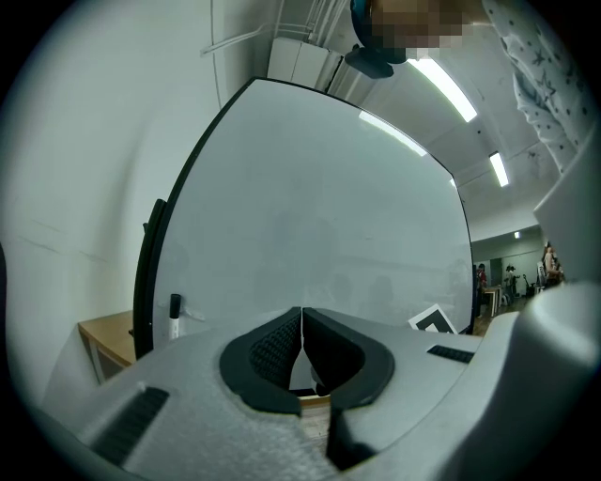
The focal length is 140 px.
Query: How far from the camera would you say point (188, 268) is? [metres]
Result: 0.202 metres
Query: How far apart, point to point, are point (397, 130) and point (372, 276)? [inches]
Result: 27.7 inches
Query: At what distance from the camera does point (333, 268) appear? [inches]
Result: 10.5 inches
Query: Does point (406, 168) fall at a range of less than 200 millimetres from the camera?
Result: no
